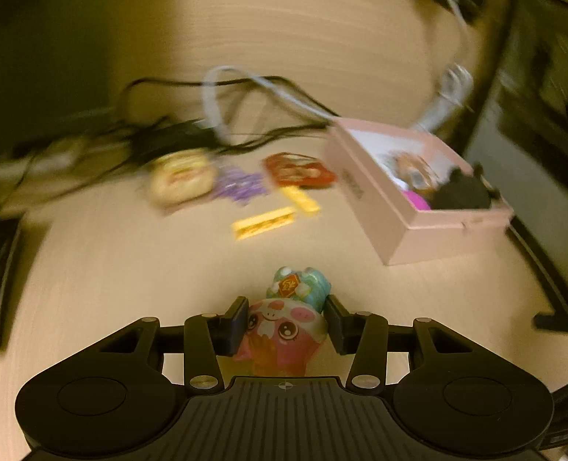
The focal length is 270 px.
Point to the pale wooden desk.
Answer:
(118, 273)

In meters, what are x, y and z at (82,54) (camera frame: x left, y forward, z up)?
(0.170, 0.147, 0.149)

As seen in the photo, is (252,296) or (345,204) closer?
(252,296)

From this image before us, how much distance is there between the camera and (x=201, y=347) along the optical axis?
75mm

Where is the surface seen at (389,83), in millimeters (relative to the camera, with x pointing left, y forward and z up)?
(-168, 370, 235)

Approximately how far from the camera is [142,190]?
273mm

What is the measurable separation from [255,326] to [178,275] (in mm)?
115

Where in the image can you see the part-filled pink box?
[412, 218]

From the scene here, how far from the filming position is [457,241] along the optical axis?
0.847ft

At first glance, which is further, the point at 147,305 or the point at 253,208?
the point at 253,208

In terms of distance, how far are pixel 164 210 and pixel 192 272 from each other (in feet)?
0.271

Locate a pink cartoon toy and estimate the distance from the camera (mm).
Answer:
(284, 333), 114 mm

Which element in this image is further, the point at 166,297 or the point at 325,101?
the point at 325,101

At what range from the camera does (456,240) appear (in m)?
0.256

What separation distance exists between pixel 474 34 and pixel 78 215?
0.669 m

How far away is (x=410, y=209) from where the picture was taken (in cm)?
21.8

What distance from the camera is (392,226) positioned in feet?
0.795

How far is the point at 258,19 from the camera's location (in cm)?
26.5

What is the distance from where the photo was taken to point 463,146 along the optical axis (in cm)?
43.8

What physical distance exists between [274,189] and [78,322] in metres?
0.240
